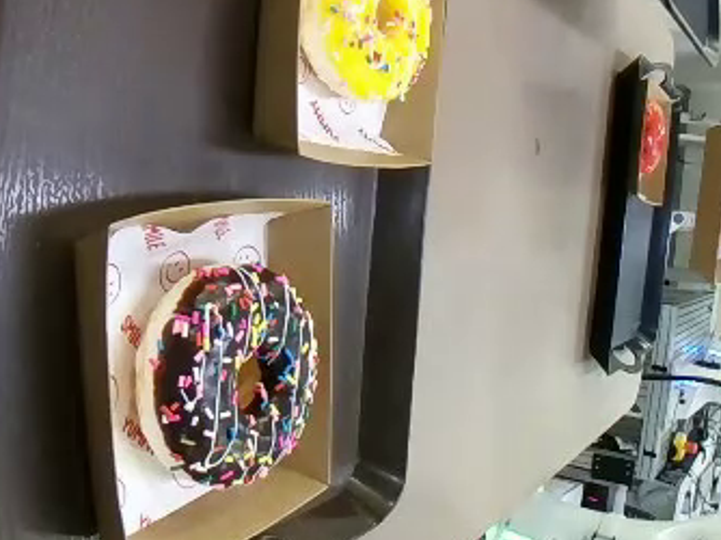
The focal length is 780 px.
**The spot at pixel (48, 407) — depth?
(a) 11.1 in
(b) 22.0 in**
a

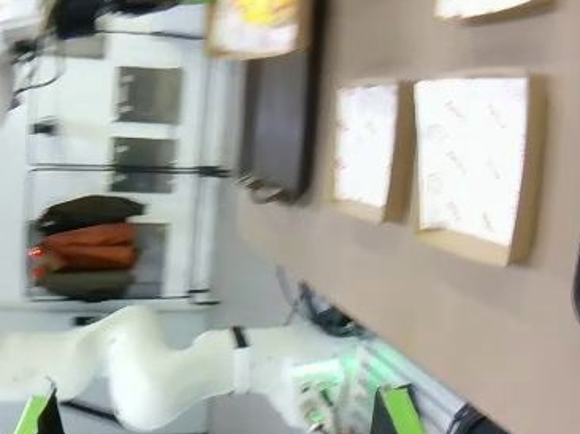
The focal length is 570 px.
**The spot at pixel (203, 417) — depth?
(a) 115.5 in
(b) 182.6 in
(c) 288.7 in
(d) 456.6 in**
b

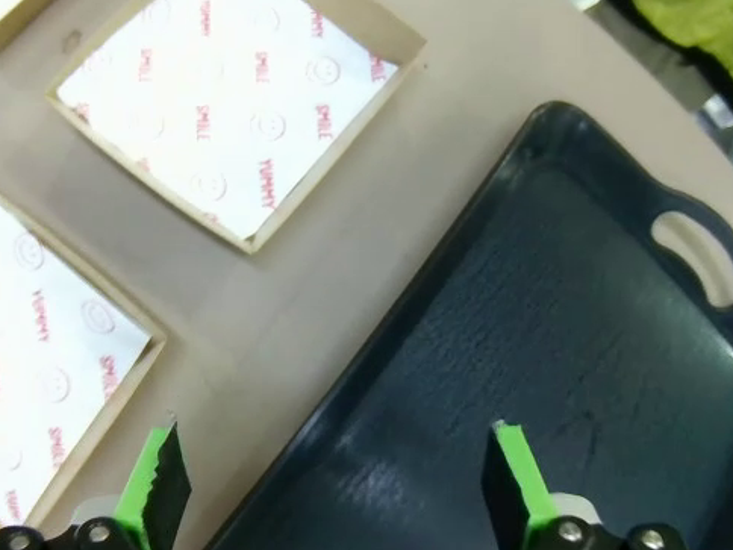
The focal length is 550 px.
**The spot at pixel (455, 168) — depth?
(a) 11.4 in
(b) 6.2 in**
a

